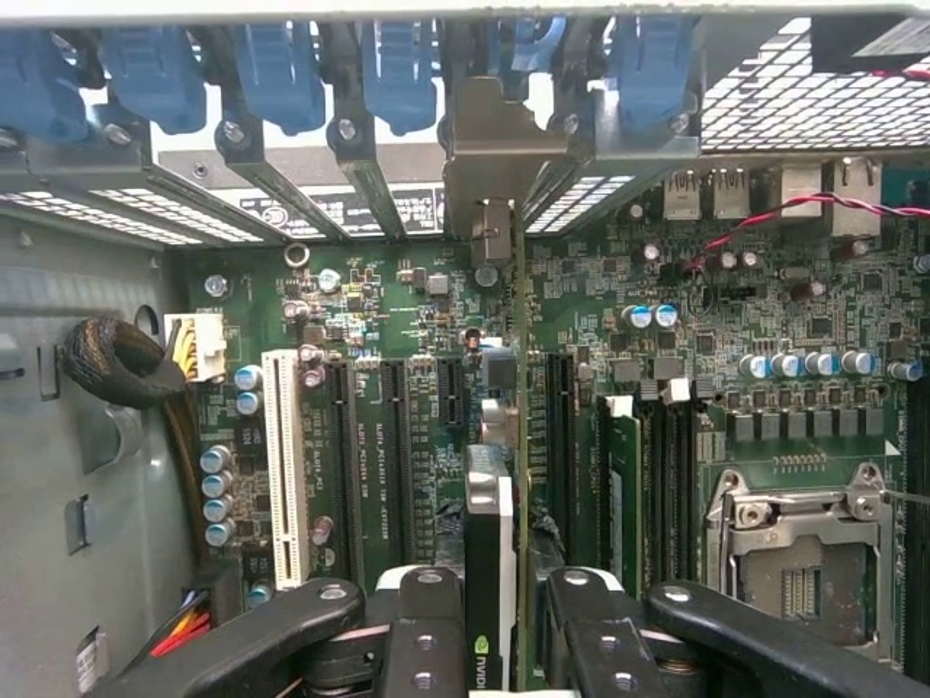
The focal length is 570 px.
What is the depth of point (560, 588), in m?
0.103
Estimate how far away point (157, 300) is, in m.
0.202
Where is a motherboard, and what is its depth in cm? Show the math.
Position in the image: (718, 415)
Endpoints: (226, 375), (911, 441)
Span in the image = sqrt((911 - 226)^2 + (441 - 375)^2) = 688 px
Actual span: about 26.8 cm
Depth = focal length * actual span / span in the image = 570 * 26.8 / 688 = 22.2 cm
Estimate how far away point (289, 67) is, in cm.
8.9
